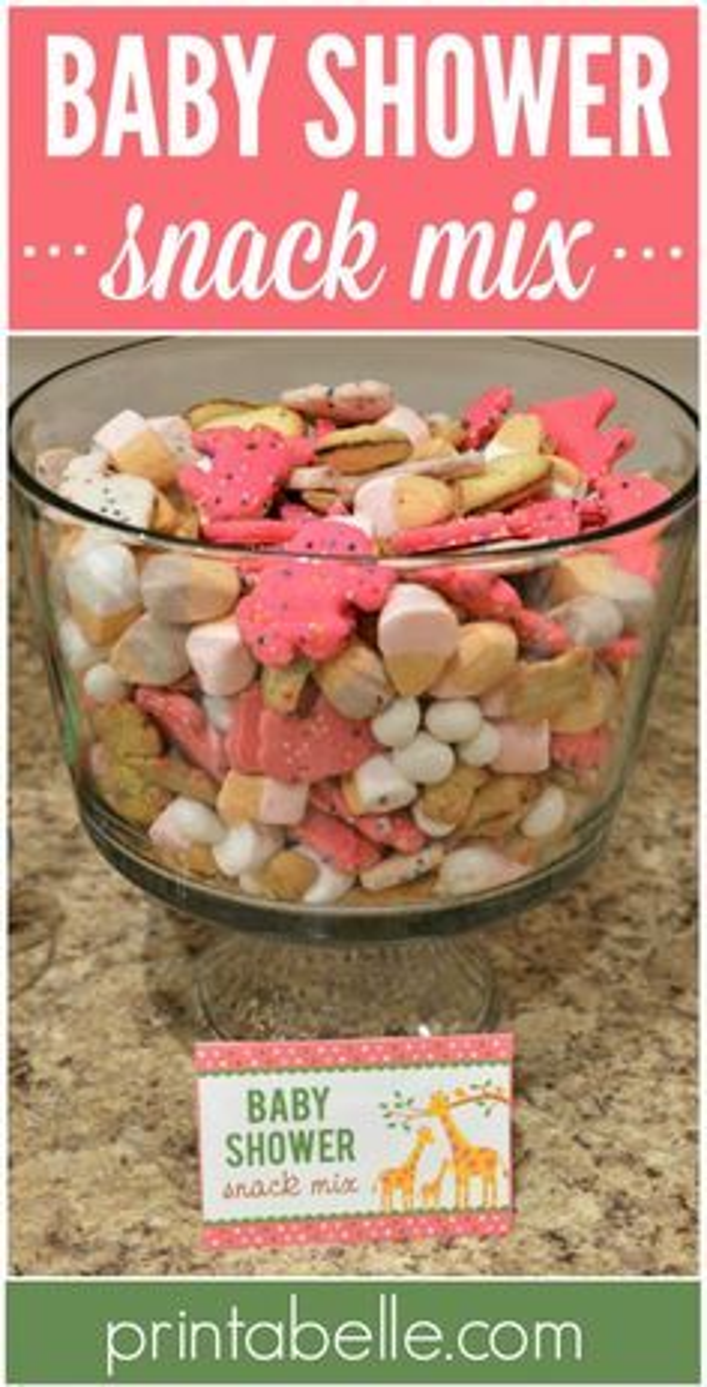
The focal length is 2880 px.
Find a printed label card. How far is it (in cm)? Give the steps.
Location: (354, 1139)
Endpoints: (202, 1148), (510, 1130)
Apparent span = √((510 - 202)² + (1148 - 1130)²) = 309 px
Real span ≈ 8.9 cm
Distance = focal length · real span / apparent span = 2880 · 8.9 / 309 = 83.0 cm
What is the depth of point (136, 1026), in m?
0.942
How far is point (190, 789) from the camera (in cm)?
83.6
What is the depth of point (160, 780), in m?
0.844
